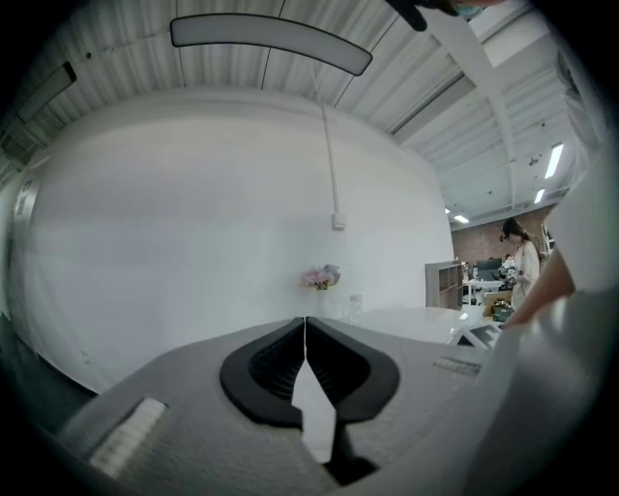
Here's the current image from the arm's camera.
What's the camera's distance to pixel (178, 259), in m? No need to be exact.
It's 0.58 meters away.
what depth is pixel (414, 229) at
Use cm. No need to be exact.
I'd estimate 123 centimeters.
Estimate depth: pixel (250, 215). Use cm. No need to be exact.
I'd say 75 centimeters.
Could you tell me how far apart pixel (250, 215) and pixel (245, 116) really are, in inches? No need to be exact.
33 inches
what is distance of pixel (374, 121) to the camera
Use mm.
Roughly 1378 millimeters.
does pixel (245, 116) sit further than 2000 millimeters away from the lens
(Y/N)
N
